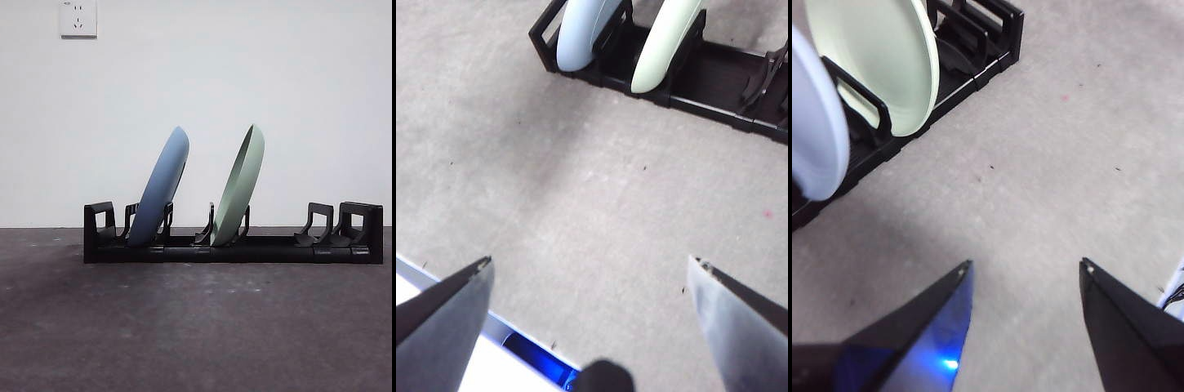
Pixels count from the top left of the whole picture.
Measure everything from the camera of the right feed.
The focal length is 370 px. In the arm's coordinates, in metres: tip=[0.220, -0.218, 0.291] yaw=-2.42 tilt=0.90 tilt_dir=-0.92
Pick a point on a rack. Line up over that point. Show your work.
Rack: at (979, 56)
Where the gripper would land: (1003, 372)
Gap right in the picture ~ -0.045 m
Gap up in the picture ~ 0.377 m
Picture right, in the arm's axes = (cos(yaw), sin(yaw)) = (cos(-2.42), sin(-2.42)) = (-0.751, -0.661)
Picture up, in the arm's axes = (-sin(yaw), cos(yaw)) = (0.661, -0.751)
Move = gap right * picture right + gap up * picture up = -0.045 * (-0.751, -0.661) + 0.377 * (0.661, -0.751) = (0.283, -0.253) m
New position = tip + move = (0.220, -0.218) + (0.283, -0.253) = (0.503, -0.471) m
Distance to move = sqrt(0.283**2 + (-0.253)**2) = 0.380 m
Lined up to begin with (within 0.02 m)? 0.380 >= 0.02, so no
